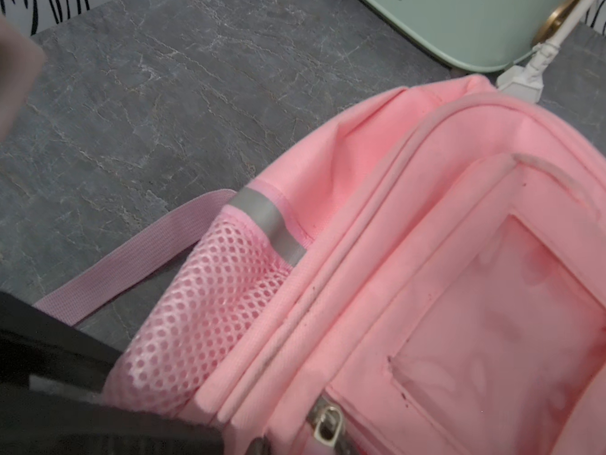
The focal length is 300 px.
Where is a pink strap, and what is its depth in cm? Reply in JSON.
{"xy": [176, 231], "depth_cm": 21.9}
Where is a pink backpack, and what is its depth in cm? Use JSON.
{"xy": [439, 274], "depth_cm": 11.3}
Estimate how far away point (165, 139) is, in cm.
25.0
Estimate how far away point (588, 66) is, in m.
0.302
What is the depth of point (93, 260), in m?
0.211
